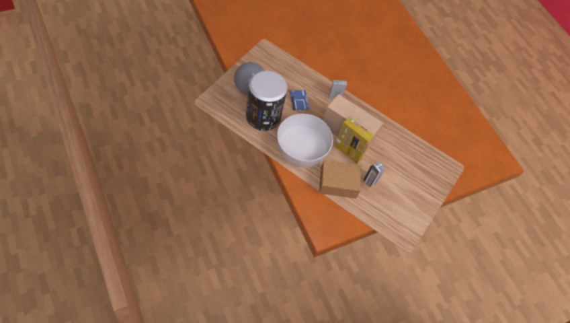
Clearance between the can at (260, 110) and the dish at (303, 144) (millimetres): 12
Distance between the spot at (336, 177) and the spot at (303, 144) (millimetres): 112
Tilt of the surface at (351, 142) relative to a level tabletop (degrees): 90
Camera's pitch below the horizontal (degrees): 58
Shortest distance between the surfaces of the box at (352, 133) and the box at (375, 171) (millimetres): 35
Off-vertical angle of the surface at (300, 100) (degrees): 90
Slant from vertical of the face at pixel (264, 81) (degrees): 90
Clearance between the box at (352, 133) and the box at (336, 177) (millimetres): 21
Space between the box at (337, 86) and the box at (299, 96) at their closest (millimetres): 48
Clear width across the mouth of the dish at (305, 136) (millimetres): 109
